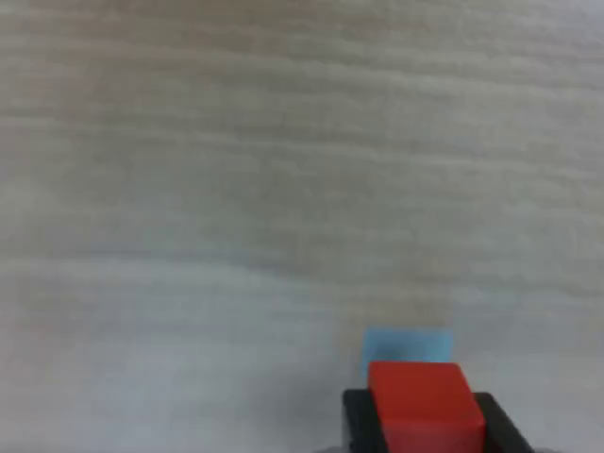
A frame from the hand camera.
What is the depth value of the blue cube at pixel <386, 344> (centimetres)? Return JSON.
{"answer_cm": 17.9}
